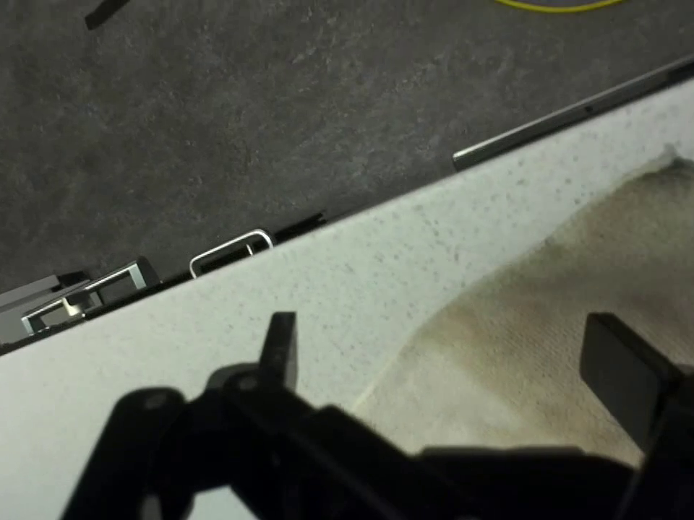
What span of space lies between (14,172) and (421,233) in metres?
2.304

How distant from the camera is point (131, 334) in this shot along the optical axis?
36.6cm

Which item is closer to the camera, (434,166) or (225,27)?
(434,166)

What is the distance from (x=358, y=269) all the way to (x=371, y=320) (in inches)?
1.03

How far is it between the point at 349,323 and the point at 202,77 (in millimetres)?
1351

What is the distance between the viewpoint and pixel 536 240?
0.677ft

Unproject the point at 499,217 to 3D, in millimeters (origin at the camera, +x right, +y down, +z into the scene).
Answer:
(60, -17, 211)

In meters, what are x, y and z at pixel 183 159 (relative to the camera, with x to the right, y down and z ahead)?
(-0.488, -0.300, 1.575)

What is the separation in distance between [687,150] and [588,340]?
0.072m

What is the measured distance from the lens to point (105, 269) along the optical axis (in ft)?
6.446

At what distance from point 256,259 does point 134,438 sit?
19.1 centimetres

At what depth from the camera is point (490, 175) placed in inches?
8.18

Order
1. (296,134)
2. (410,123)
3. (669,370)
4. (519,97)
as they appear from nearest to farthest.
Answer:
(669,370)
(519,97)
(410,123)
(296,134)

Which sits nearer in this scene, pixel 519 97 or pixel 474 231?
pixel 474 231

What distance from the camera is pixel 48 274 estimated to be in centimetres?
218.8

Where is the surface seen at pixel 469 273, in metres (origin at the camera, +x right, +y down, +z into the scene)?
(0.051, 0.006, 0.224)

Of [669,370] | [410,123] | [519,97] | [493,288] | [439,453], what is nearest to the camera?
[439,453]

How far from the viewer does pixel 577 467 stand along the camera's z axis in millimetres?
93

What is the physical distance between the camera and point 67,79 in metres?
1.730

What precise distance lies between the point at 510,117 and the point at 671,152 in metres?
0.952

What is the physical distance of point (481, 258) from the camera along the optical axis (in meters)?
0.220

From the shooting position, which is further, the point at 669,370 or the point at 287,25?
the point at 287,25

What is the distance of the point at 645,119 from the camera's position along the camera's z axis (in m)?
0.177
